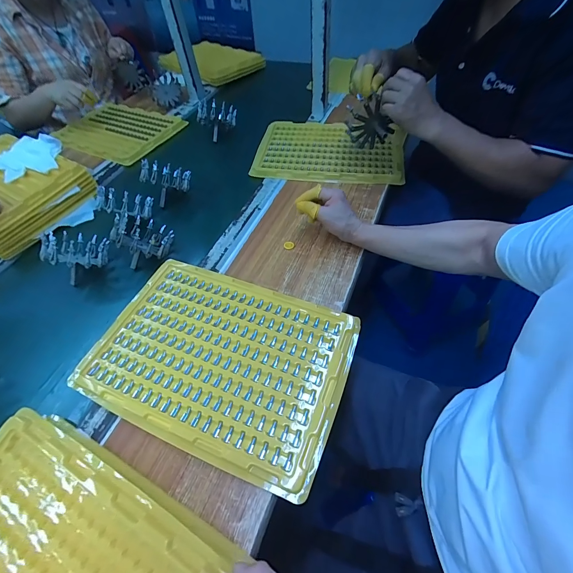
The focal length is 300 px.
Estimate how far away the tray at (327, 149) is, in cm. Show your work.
Opposite edges: (255, 155), (404, 158)
Actual span ≈ 38.6 cm
Apparent span = √((404 - 255)² + (158 - 155)²) = 149 px
Depth = focal length · actual span / apparent span = 300 · 38.6 / 149 = 77.7 cm
